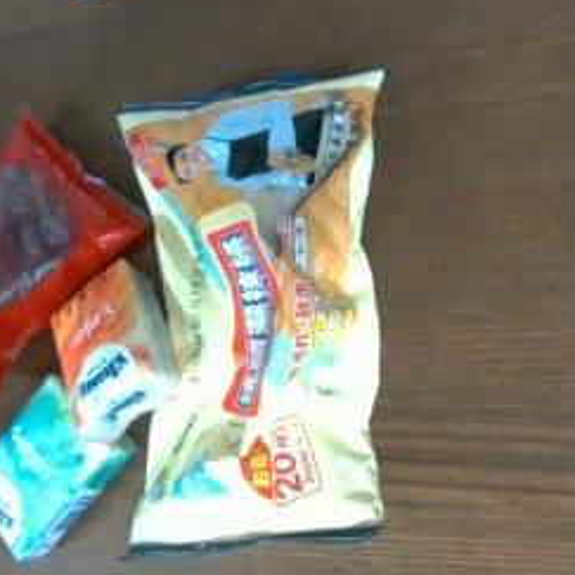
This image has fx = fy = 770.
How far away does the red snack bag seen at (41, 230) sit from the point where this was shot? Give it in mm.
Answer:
388 millimeters.
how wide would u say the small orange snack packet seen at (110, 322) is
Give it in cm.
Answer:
5.1 centimeters.
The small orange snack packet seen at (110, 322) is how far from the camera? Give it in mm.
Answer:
350 millimeters.
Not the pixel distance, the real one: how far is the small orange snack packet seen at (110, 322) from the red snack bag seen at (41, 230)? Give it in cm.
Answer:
7.5 centimeters.
